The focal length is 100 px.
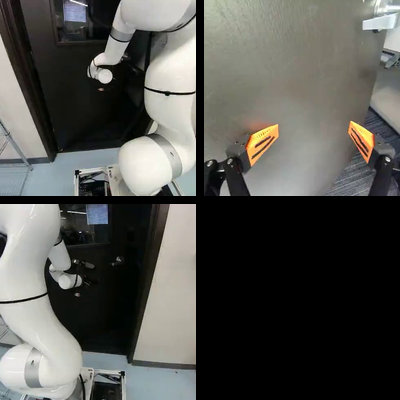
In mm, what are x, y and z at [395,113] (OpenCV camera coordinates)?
(928, 155, 872)

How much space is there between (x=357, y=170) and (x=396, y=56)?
0.896 metres

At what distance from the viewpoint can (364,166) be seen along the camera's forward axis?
29.29 inches

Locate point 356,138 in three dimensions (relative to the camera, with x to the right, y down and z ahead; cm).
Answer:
(8.8, 6.5, 14.7)

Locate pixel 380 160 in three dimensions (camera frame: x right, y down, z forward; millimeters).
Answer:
(86, 68, 96)

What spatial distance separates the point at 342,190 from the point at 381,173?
2.962ft

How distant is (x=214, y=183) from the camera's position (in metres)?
0.089

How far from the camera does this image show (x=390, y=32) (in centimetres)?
66.2

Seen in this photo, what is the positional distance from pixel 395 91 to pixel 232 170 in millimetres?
1205

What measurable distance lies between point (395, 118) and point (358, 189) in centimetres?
74.2

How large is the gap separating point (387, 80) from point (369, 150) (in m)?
1.109

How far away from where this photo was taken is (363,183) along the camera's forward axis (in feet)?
2.198

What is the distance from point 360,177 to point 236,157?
98.1cm

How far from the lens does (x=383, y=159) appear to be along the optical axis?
0.305 feet

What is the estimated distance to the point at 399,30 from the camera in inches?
23.49

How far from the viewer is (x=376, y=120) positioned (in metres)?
1.015

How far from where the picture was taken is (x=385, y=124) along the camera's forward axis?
954 mm

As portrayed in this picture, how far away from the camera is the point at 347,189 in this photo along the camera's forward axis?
674 mm
